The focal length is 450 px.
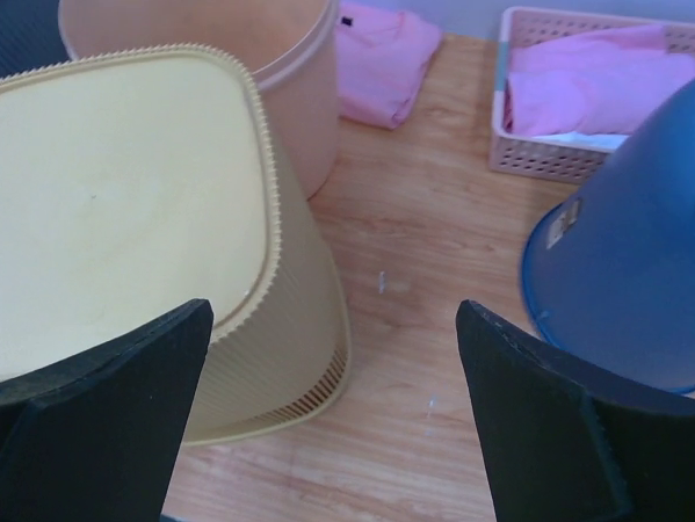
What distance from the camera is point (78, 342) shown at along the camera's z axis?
21.5 cm

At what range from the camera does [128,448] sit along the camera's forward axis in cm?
9.7

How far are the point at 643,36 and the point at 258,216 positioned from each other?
0.578 m

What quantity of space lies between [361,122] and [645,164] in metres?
0.374

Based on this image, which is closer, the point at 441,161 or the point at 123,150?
the point at 123,150

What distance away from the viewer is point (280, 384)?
314 mm

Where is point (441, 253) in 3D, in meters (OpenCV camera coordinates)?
(0.112, -0.009, 0.538)

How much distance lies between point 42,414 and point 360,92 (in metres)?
0.584

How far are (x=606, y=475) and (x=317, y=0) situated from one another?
455 mm

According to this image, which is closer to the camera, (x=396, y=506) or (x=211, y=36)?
(x=396, y=506)

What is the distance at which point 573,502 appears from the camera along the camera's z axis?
7.5 cm

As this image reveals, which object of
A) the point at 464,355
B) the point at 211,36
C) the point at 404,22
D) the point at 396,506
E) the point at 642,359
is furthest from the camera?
the point at 404,22

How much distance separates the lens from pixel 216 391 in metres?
0.266

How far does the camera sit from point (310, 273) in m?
0.282

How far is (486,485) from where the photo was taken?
17.61 inches

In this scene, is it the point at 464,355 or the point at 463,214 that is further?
the point at 463,214

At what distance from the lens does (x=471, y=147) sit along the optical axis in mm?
590

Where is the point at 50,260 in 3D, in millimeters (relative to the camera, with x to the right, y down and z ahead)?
(-153, 0, 231)

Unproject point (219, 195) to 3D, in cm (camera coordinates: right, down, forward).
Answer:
(-6.8, -3.5, 24.0)

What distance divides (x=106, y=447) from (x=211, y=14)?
1.784 feet

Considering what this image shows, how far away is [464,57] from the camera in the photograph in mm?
646

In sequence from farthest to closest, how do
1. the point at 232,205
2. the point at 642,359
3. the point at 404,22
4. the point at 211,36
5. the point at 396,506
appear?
the point at 404,22 → the point at 211,36 → the point at 396,506 → the point at 642,359 → the point at 232,205

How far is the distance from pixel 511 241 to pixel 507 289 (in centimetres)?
6.1
